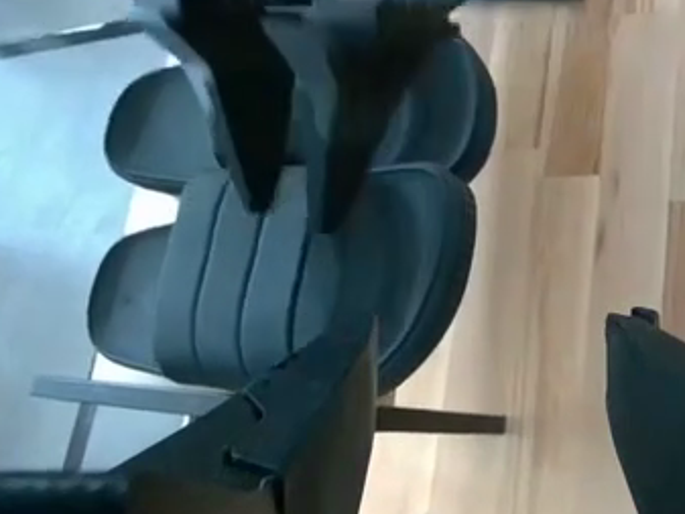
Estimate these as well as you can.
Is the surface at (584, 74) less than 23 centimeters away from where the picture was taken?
no
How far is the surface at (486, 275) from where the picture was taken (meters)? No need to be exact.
Somewhere near 0.45 meters.
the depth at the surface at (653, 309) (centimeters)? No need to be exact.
38 centimeters from the camera.
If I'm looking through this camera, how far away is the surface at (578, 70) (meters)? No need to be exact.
I'd estimate 0.45 meters.
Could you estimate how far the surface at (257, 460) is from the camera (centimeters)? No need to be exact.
6 centimeters.
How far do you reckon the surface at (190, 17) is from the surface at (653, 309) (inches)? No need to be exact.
I'd say 12 inches.
